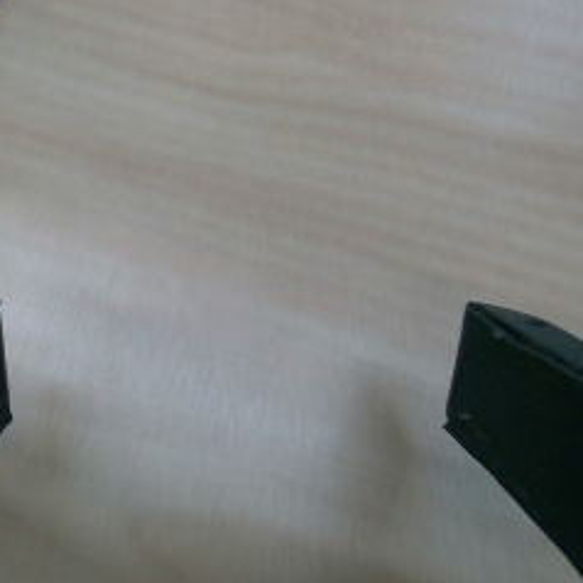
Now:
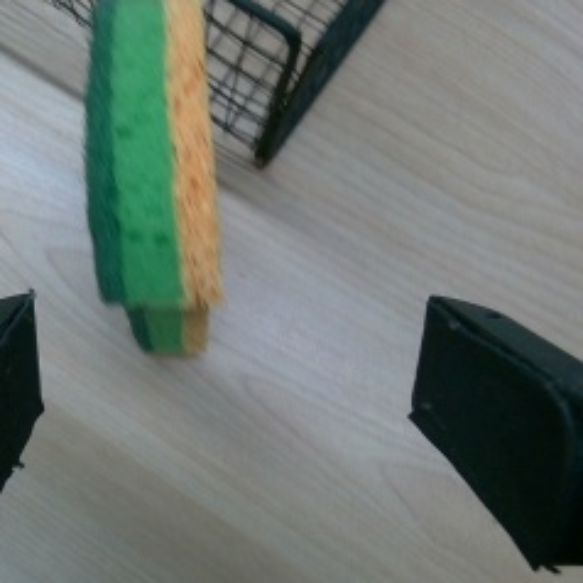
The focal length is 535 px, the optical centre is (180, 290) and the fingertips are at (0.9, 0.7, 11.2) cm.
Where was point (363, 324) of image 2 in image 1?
[77, 290]
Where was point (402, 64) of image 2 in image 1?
out of view
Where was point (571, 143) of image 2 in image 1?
[351, 1]
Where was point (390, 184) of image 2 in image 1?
[103, 92]
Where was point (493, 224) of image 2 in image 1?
[261, 114]
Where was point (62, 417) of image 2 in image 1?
out of view
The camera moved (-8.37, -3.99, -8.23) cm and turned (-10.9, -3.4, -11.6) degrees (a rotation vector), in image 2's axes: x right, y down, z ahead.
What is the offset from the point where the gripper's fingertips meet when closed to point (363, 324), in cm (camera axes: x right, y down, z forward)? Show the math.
Match in image 1: (77, 290)
Lens distortion: small
Without the rotation = (77, 290) rotated by (10.9, 3.4, 11.6) degrees = (120, 170)
Parallax in x = 120 - 363 = -243 px
Pixels from centre = 120 - 180 = -60 px
Depth = (focal length * move right - pixels from centre * move ahead) / parallax = (535 * (-8.37) - (-60) * (-8.23)) / (-243) = (-4477.95 - 493.8) / (-243) = -4971.75 / (-243) = 20.5 cm
Right of the camera = (x - centre x) * depth / focal length = (363 - 180) * 20.5 / 535 = 7.0 cm
Down from the camera = (y - centre y) * depth / focal length = (324 - 290) * 20.5 / 535 = 1.3 cm
From the fingertips = (right, down, depth) - fingertips = (7.0, 1.3, 20.5) - (0.9, 0.7, 11.2) = (6.1, 0.6, 9.3) cm
Between the fingers? no
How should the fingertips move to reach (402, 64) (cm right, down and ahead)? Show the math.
Match in image 1: out of view, so can't triangulate
Estimated depth ~ 22.5 cm
Right of the camera ~ 9.5 cm
Down from the camera ~ -9.6 cm
From the fingertips = (right, down, depth) - fingertips = (9.5, -9.6, 22.5) - (0.9, 0.7, 11.2) = (8.6, -10.3, 11.3) cm
Between the fingers? no
